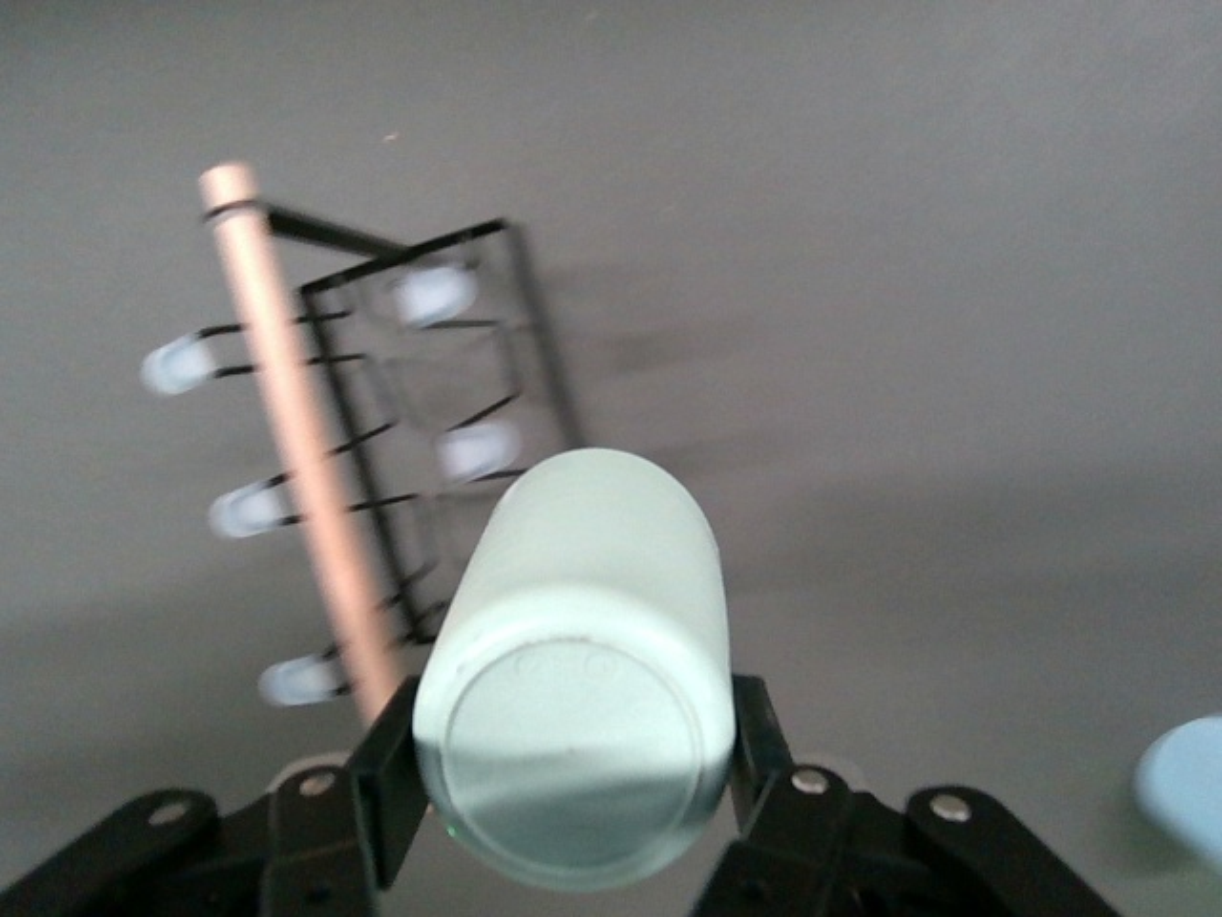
Prompt: What's the z-distance of the cup from the camera? Roughly is fine. Tell me briefly.
Response: 120 millimetres, roughly.

Prompt: would the cup be more than 33 millimetres across
Response: Yep.

